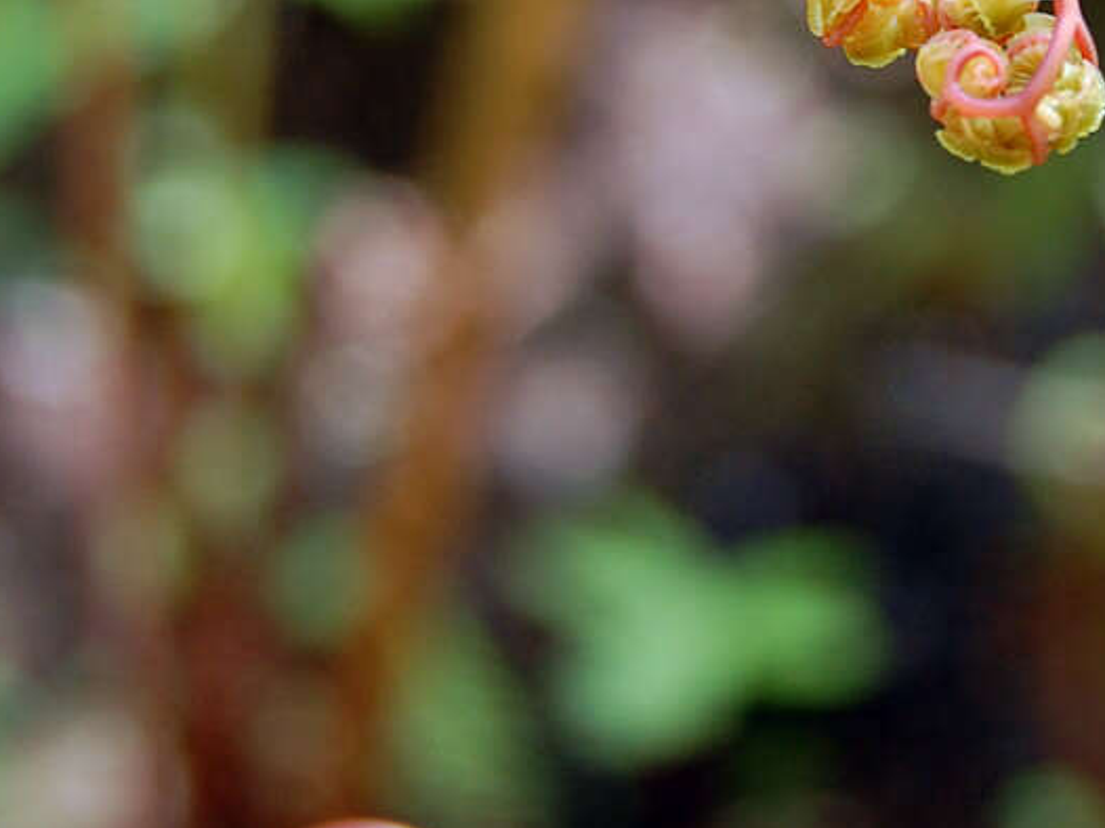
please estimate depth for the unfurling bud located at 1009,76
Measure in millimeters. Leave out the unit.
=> 176
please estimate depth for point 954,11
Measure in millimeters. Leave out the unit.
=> 177
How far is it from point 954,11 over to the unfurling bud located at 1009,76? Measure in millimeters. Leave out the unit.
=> 5
